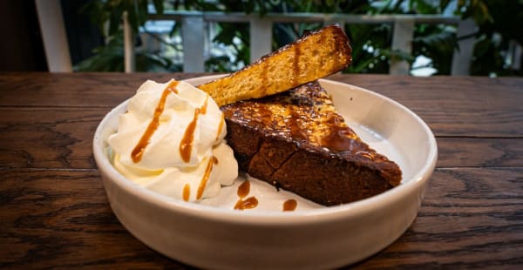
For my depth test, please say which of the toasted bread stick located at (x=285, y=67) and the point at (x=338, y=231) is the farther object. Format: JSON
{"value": "toasted bread stick located at (x=285, y=67)"}
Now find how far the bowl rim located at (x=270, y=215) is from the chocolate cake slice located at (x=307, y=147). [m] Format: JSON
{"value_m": 0.077}
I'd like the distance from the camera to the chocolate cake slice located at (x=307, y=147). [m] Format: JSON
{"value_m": 0.328}
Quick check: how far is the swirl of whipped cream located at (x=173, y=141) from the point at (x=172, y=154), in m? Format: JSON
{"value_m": 0.008}
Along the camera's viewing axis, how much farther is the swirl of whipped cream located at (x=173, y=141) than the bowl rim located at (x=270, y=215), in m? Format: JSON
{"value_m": 0.057}
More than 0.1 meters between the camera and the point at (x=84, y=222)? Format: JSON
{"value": true}
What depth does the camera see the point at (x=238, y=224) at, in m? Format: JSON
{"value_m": 0.260}
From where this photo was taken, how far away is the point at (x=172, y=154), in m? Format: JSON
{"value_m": 0.315}
